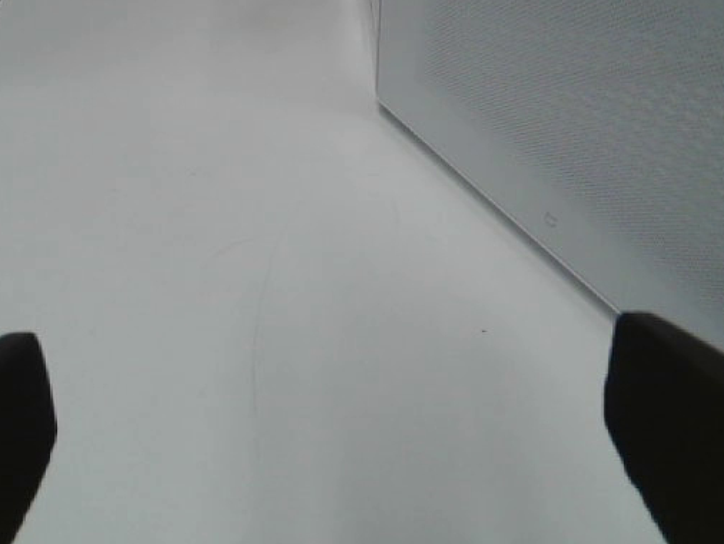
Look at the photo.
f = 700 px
I'm trying to figure out if the surface at (179, 370) or the surface at (364, 224) is closer to the camera. Which?
a: the surface at (179, 370)
b: the surface at (364, 224)
Answer:
a
I'm trying to figure out if the bare white tabletop located at (233, 272) or the surface at (275, 526) is closer to the camera. Which?
a: the surface at (275, 526)
b: the bare white tabletop located at (233, 272)
Answer:
a
I'm trying to figure out if the surface at (108, 211) or the surface at (288, 27) is closer to the camera. Which?
a: the surface at (108, 211)
b: the surface at (288, 27)
Answer:
a
I'm trying to figure out if the surface at (285, 484) or the surface at (22, 89) is closer to the camera. Which?
a: the surface at (285, 484)
b: the surface at (22, 89)
Answer:
a
If I drew a straight line from the surface at (285, 484) to the surface at (179, 370), how long would it be?
a: 0.343 meters
b: 0.093 meters
c: 0.178 meters
d: 0.658 meters
Answer:
b
Judging from the image, how far is the bare white tabletop located at (233, 272) from the surface at (288, 27)?
a: 0.158 meters
b: 0.090 meters
c: 0.278 meters
Answer:
c
